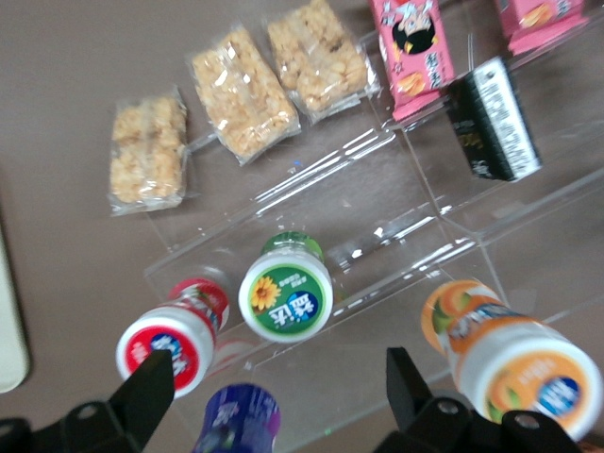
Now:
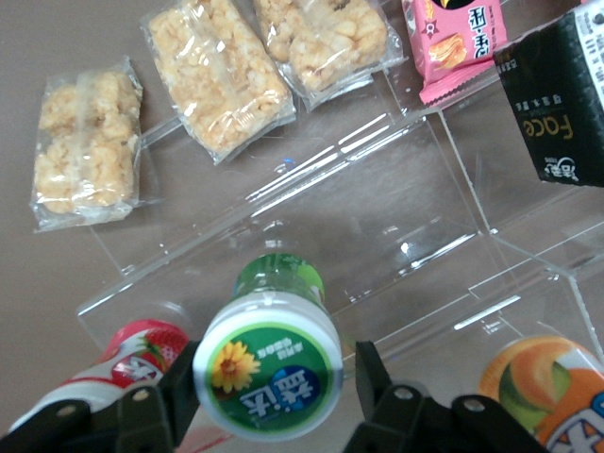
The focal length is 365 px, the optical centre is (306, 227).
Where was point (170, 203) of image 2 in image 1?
[206, 196]
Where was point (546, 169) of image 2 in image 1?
[474, 168]
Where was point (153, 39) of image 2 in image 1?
[195, 71]
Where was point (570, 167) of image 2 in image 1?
[485, 167]
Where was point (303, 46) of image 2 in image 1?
[307, 80]
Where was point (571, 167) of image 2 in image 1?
[486, 167]
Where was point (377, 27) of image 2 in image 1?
[360, 66]
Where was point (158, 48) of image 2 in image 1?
[198, 79]
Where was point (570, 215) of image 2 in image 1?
[519, 204]
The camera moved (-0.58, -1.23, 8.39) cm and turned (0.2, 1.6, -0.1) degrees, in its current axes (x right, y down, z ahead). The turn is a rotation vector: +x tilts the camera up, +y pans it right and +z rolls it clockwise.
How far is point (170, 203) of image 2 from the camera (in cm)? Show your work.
Same point in image 1: (206, 196)
Lens distortion: small
With the camera's turn undone = (206, 196) rotated by (-0.2, -1.6, 0.1) degrees = (195, 197)
Shift in x = 195 − 170 = 25 px
Pixels from centre = 195 − 306 = -111 px
Depth = (focal length × move right − pixels from centre × move ahead) ÷ shift = (365 × (-0.58) − (-111) × 8.39) ÷ 25 = (-211.7 − (-931.29)) ÷ 25 = 719.59 ÷ 25 = 28.8 cm
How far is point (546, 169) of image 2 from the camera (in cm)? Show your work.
Same point in image 1: (474, 168)
Lens distortion: small
With the camera's turn undone = (474, 168) rotated by (-0.2, -1.6, 0.1) degrees = (462, 170)
Shift in x = 462 − 546 = -84 px
Pixels from centre = 462 − 306 = 156 px
Depth = (focal length × move right − pixels from centre × move ahead) ÷ shift = (365 × (-0.58) − 156 × 8.39) ÷ (-84) = (-211.7 − 1308.84) ÷ (-84) = -1520.54 ÷ (-84) = 18.1 cm
